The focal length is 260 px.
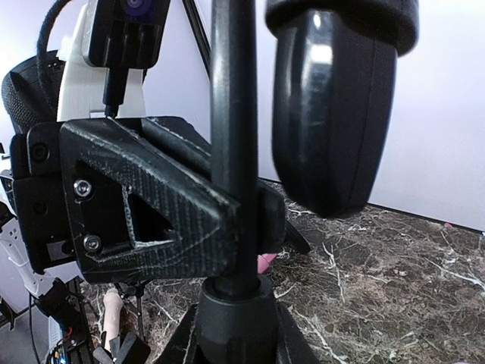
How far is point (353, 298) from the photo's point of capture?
390 mm

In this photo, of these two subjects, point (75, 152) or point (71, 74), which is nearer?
point (75, 152)

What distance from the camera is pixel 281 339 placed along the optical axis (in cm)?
6.9

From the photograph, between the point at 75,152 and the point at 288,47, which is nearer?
the point at 288,47

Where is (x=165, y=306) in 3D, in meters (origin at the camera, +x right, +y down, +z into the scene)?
(-0.152, 0.268, 0.506)

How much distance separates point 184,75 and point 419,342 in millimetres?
927

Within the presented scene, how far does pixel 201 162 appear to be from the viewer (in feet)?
0.26

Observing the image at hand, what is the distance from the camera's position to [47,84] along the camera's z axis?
0.410 ft

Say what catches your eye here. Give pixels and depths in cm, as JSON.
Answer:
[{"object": "pole", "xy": [234, 136], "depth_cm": 5.3}]

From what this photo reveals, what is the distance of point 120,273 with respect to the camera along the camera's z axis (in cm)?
7.9

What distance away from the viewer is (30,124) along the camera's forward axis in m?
0.14

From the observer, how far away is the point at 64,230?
97 mm

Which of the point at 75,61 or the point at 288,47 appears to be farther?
the point at 75,61

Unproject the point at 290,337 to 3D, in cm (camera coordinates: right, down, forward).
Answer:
(1.7, 4.7, 6.7)

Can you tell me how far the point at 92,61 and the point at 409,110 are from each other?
1.815 feet

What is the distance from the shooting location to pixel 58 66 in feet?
0.45

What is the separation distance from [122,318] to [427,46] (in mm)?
840

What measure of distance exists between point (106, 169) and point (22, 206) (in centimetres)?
5.3
